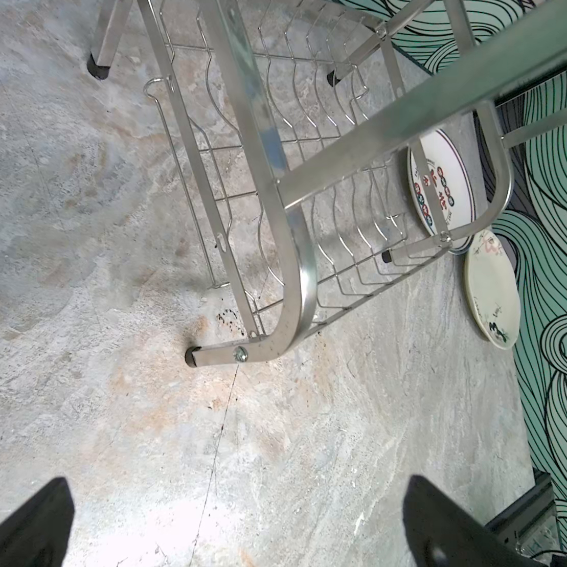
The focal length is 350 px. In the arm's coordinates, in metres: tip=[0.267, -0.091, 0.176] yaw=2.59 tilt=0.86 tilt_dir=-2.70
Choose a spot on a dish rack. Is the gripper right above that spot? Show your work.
Dish rack: pixel (284, 237)
Going straight down, the gripper lands at: (99, 425)
Error right in the image ≈ 0.041 m
Error up in the image ≈ 0.085 m
Image right, in the arm's axes = (cos(yaw), sin(yaw)) = (cos(2.59), sin(2.59)) = (-0.852, 0.524)
Image up, in the arm's axes = (-sin(yaw), cos(yaw)) = (-0.524, -0.852)
Move = error right × image right + error up × image up = 0.041 × (-0.852, 0.524) + 0.085 × (-0.524, -0.852) = (-0.079, -0.051) m
Goal = tip + move = (0.267, -0.091) + (-0.079, -0.051) = (0.188, -0.142) m
Length of the move = √((-0.079)² + (-0.051)²) = 0.094 m
Lined up (within 0.02 m)? 0.094 ≥ 0.02, so no
